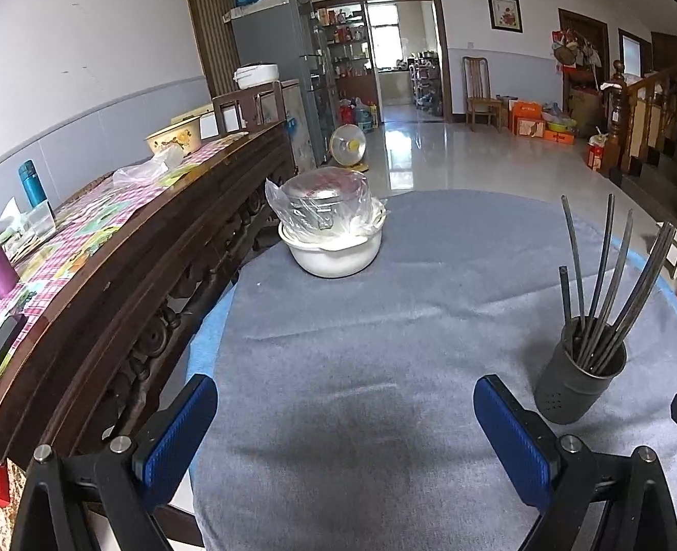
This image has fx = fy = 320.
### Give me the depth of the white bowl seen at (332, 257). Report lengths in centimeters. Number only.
48.7

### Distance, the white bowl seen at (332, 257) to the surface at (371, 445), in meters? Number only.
0.285

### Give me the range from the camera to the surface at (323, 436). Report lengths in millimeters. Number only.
313

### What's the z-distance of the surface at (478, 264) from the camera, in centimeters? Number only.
50.2

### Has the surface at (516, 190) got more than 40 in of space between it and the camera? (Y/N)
Y.

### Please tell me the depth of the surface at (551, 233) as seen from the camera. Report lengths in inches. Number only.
21.4

